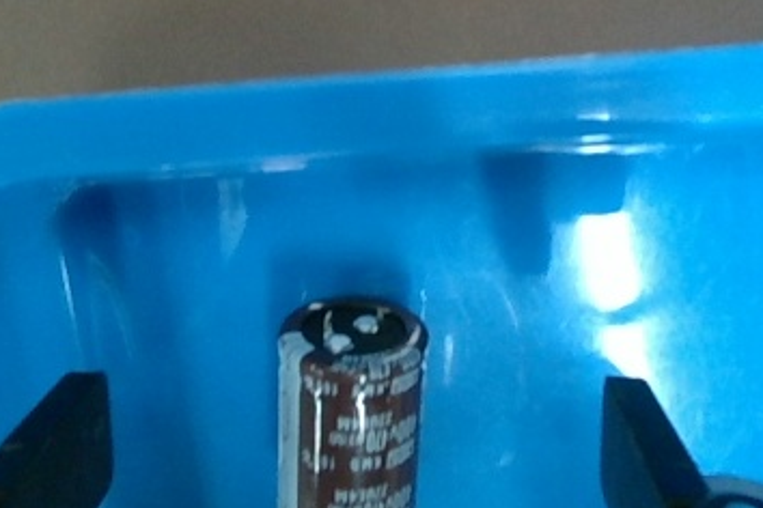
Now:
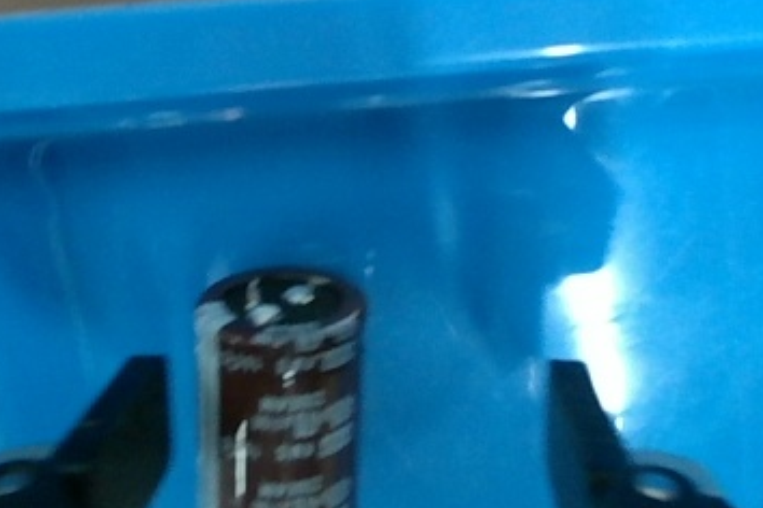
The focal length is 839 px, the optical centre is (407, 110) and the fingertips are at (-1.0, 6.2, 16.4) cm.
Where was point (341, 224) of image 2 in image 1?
[399, 255]
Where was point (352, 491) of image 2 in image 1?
[413, 495]
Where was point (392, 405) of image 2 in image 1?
[447, 415]
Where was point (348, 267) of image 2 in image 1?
[407, 293]
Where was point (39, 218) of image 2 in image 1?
[137, 248]
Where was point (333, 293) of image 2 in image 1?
[397, 323]
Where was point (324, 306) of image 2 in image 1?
[391, 337]
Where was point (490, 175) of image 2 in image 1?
[533, 214]
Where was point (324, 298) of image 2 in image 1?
[389, 327]
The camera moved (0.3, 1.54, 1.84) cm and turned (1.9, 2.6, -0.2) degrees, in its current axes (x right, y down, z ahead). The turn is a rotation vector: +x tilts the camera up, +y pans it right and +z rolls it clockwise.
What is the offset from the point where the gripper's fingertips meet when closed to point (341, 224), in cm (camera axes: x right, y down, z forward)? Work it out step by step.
In image 1: (399, 255)
Lens distortion: small
Corrected for the turn = (399, 255) rotated by (-1.9, -2.6, 0.2) degrees = (360, 284)
Shift in y = 284 - 224 = 60 px
Pixels from centre = 284 - 110 = 174 px
Depth = (focal length * move down - pixels from centre * move ahead) / shift = (839 * 1.54 - 174 * 1.84) / 60 = (1292.06 - 320.16) / 60 = 971.9 / 60 = 16.2 cm
Right of the camera = (x - centre x) * depth / focal length = (341 - 407) * 16.2 / 839 = -1.3 cm
Down from the camera = (y - centre y) * depth / focal length = (224 - 110) * 16.2 / 839 = 2.2 cm
From the fingertips = (right, down, depth) - fingertips = (-1.3, 2.2, 16.2) - (-1.0, 6.2, 16.4) = (-0.3, -4.0, -0.2) cm
Between the fingers? no
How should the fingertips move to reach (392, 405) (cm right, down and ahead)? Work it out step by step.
In image 1: (447, 415)
Lens distortion: small
Corrected for the turn = (447, 415) rotated by (-1.9, -2.6, 0.2) degrees = (408, 447)
Shift in y = 447 - 405 = 42 px
Pixels from centre = 447 - 110 = 337 px
Depth = (focal length * move down - pixels from centre * move ahead) / shift = (839 * 1.54 - 337 * 1.84) / 42 = (1292.06 - 620.08) / 42 = 671.98 / 42 = 16.0 cm
Right of the camera = (x - centre x) * depth / focal length = (392 - 407) * 16.0 / 839 = -0.3 cm
Down from the camera = (y - centre y) * depth / focal length = (405 - 110) * 16.0 / 839 = 5.6 cm
From the fingertips = (right, down, depth) - fingertips = (-0.3, 5.6, 16.0) - (-1.0, 6.2, 16.4) = (0.7, -0.6, -0.4) cm
Between the fingers? yes
